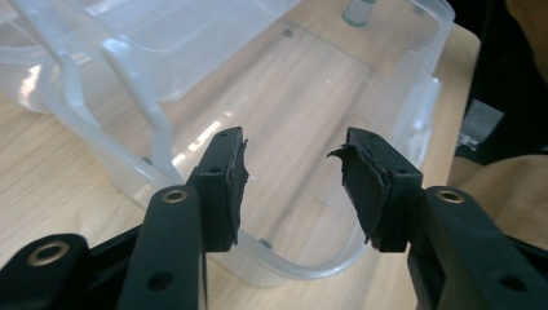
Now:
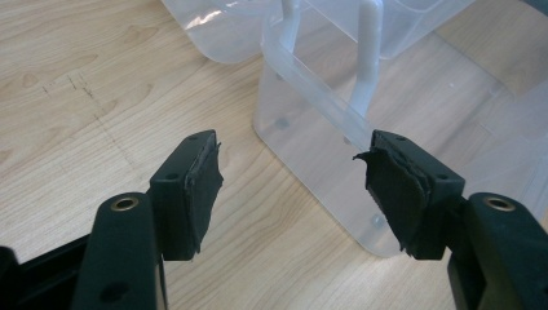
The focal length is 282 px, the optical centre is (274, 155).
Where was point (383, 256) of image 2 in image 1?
[271, 286]
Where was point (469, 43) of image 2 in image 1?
[342, 35]
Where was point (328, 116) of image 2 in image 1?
[134, 172]
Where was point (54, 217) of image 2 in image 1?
out of view
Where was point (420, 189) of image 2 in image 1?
on the gripper
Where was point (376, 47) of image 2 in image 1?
[146, 92]
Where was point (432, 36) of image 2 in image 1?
[305, 35]
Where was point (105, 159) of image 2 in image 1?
out of view
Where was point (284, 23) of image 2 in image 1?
[62, 73]
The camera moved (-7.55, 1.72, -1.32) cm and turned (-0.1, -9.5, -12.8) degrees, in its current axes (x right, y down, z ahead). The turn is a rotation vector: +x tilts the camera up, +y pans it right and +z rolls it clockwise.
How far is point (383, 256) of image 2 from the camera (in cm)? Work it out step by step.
Same point in image 1: (271, 286)
Lens distortion: small
With the camera's turn undone = (271, 286) rotated by (0.1, 9.5, 12.8) degrees = (288, 287)
Parallax in x = 288 - 383 = -95 px
Pixels from centre = 288 - 274 = 14 px
Depth = (focal length * move right - pixels from centre * move ahead) / parallax = (282 * (-7.55) - 14 * (-1.32)) / (-95) = (-2129.1 - (-18.48)) / (-95) = -2110.62 / (-95) = 22.2 cm
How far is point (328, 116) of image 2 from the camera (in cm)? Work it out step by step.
Same point in image 1: (134, 172)
Lens distortion: small
With the camera's turn undone = (134, 172) rotated by (0.1, 9.5, 12.8) degrees = (188, 146)
Parallax in x = 188 - 328 = -140 px
Pixels from centre = 188 - 274 = -86 px
Depth = (focal length * move right - pixels from centre * move ahead) / parallax = (282 * (-7.55) - (-86) * (-1.32)) / (-140) = (-2129.1 - 113.52) / (-140) = -2242.62 / (-140) = 16.0 cm
